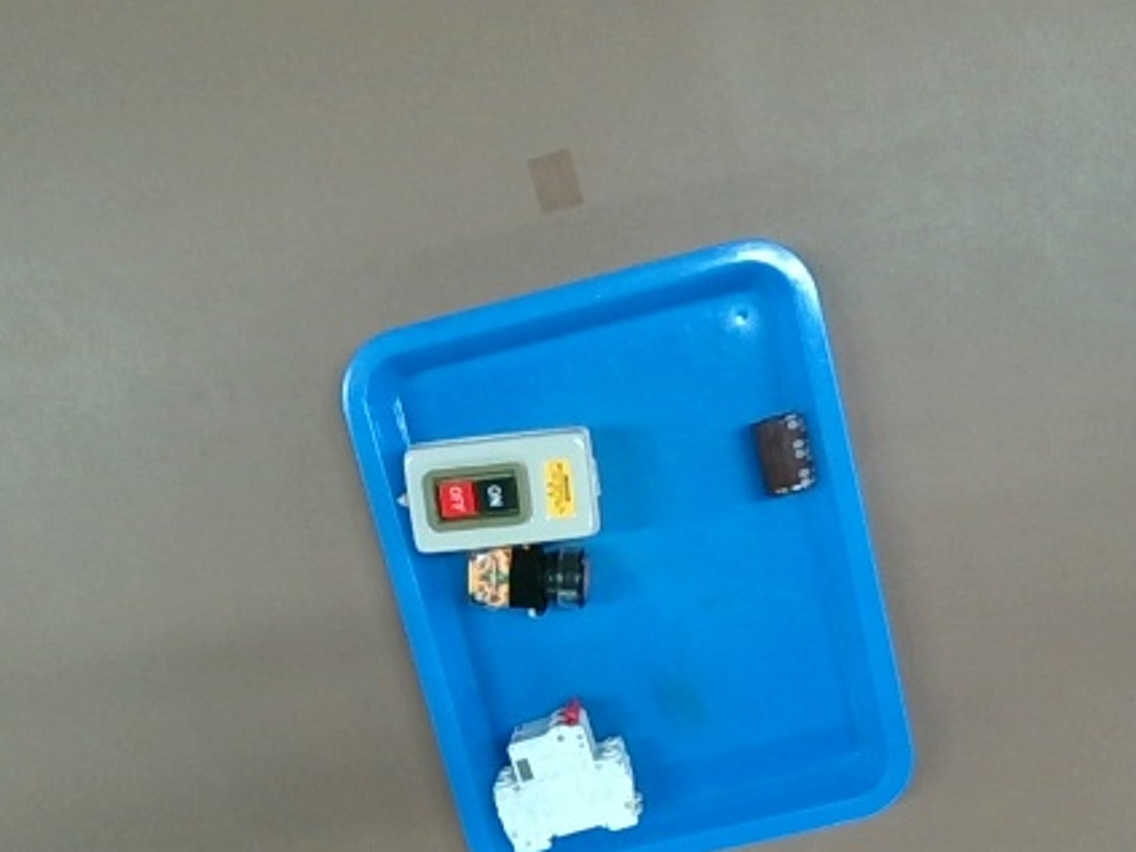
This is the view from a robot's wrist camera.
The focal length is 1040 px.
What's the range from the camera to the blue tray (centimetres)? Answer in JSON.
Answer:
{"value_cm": 61}
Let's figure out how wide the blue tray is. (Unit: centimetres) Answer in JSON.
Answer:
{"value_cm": 26}
